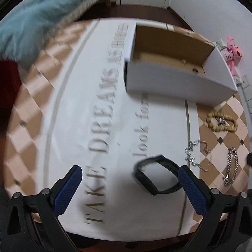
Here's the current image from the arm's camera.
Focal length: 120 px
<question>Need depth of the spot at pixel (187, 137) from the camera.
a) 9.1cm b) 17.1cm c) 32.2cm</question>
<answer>b)</answer>
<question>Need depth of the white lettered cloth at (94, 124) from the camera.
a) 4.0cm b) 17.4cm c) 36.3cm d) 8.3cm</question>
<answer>b)</answer>
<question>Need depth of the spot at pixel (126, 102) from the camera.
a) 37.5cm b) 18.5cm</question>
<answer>b)</answer>
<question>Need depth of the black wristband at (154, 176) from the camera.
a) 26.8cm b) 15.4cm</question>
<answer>b)</answer>
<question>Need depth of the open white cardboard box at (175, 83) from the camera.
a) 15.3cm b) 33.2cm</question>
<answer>a)</answer>
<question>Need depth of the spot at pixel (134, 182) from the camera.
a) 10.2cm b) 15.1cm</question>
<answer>b)</answer>
